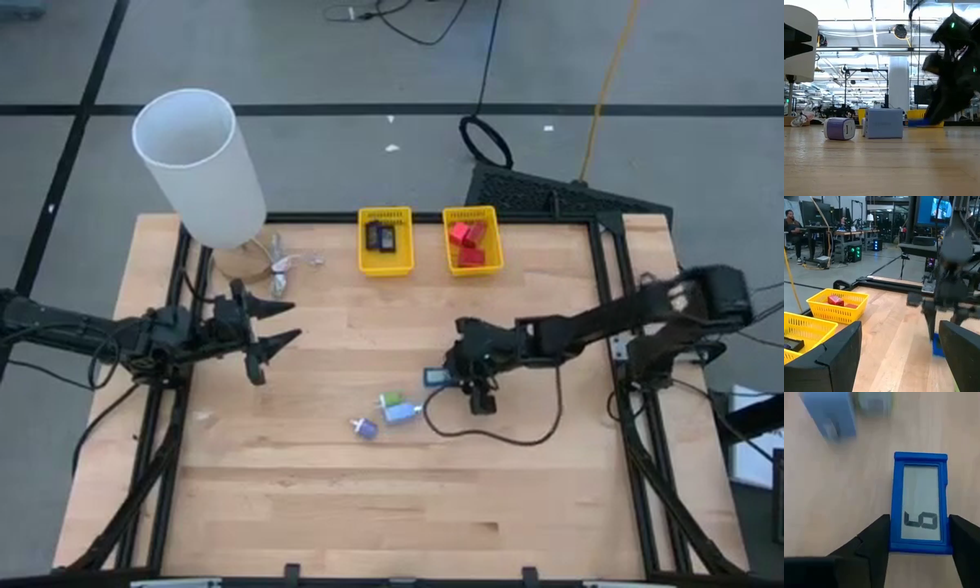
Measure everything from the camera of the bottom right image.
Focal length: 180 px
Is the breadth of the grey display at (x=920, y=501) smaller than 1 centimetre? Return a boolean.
false
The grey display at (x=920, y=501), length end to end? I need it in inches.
1.7 inches
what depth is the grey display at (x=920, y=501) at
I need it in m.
0.102 metres
